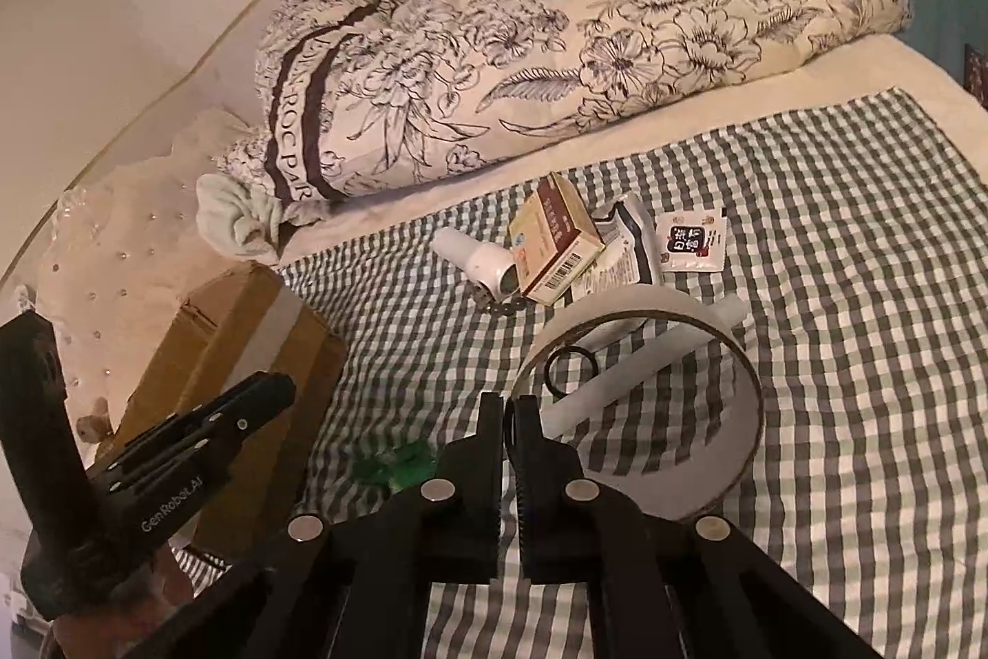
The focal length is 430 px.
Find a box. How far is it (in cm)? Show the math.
Position in the image: (554, 236)
Edges: (518, 273), (582, 203)
Apparent size = √((582 - 518)² + (273 - 203)²) = 95 px
Actual size ≈ 7.9 cm
Distance = focal length · actual size / apparent size = 430 · 7.9 / 95 = 35.8 cm
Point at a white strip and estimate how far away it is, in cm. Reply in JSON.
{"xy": [259, 354], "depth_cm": 34.0}
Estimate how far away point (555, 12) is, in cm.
46.6
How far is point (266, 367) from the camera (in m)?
0.342
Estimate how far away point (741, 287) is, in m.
0.278
